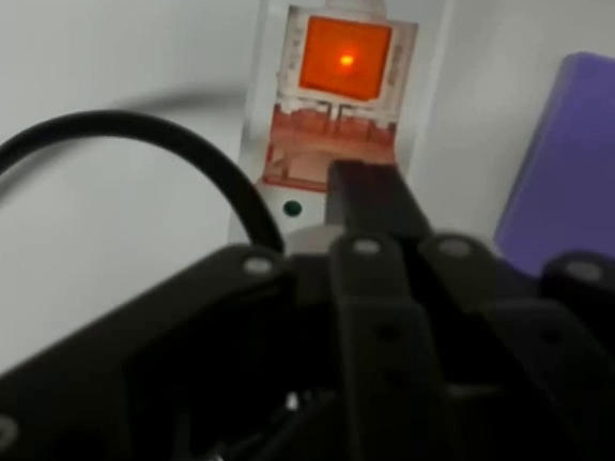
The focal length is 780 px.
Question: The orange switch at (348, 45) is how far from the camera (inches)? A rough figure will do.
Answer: 8in

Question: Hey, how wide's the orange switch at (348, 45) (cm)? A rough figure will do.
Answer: 2cm

